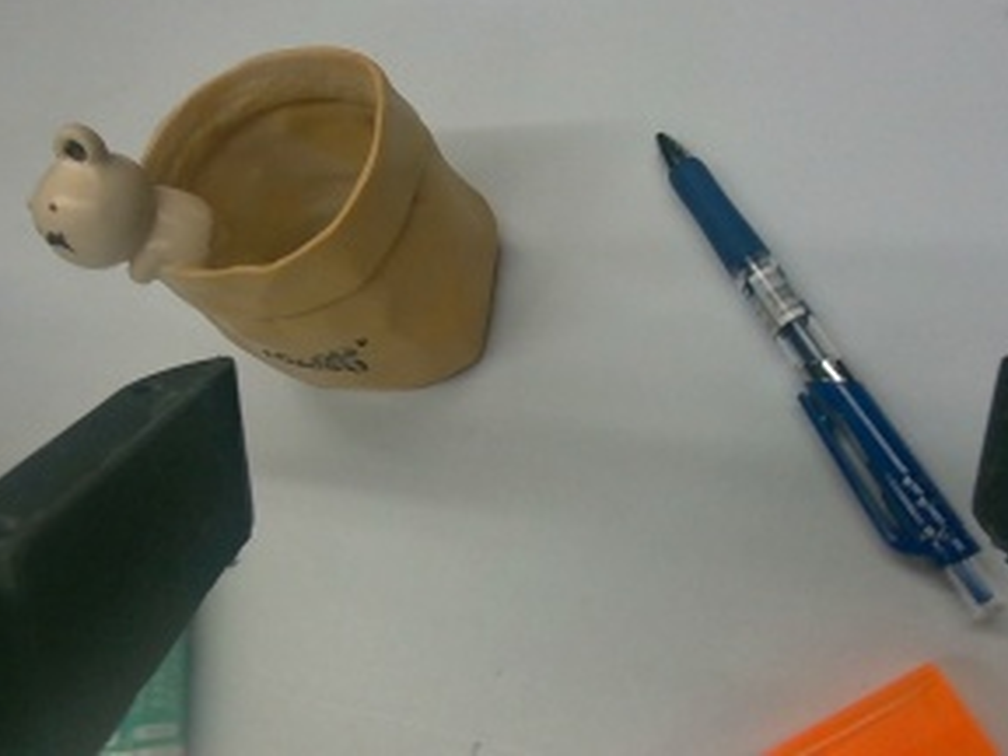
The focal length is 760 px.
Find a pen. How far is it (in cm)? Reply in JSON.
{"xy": [918, 523], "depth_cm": 16.0}
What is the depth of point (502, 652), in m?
0.190
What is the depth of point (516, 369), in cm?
22.1
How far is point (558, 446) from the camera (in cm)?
20.7
